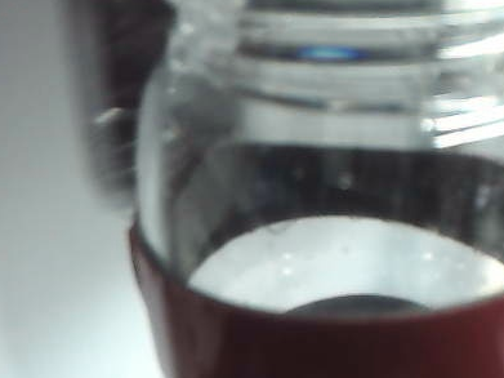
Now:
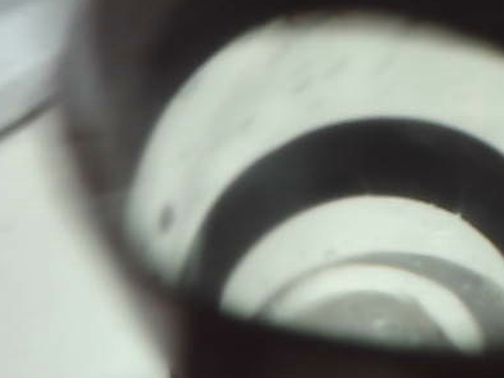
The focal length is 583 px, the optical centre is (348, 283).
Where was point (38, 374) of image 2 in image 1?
out of view
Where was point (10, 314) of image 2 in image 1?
out of view
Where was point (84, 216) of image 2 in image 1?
out of view
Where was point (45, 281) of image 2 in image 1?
out of view
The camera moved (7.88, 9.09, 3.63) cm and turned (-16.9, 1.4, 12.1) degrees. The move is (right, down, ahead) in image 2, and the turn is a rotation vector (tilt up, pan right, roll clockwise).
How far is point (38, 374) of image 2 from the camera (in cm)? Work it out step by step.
In image 1: out of view, so can't triangulate
Depth by eye ≈ 15.7 cm
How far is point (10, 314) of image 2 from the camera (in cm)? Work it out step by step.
In image 1: out of view, so can't triangulate
Depth by eye ≈ 17.0 cm
